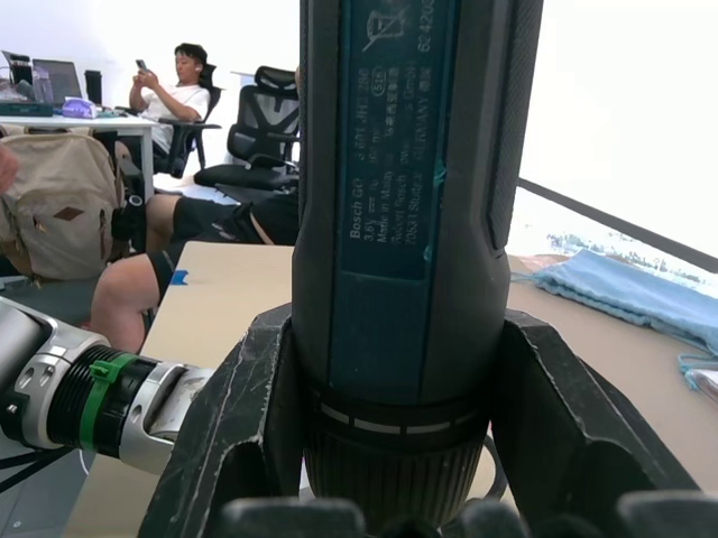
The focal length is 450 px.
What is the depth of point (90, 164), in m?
1.132
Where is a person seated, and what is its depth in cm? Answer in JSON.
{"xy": [130, 288], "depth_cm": 106.1}
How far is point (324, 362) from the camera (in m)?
0.073
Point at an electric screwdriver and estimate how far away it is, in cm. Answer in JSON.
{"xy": [412, 145], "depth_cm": 6.0}
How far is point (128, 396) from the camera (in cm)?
23.4
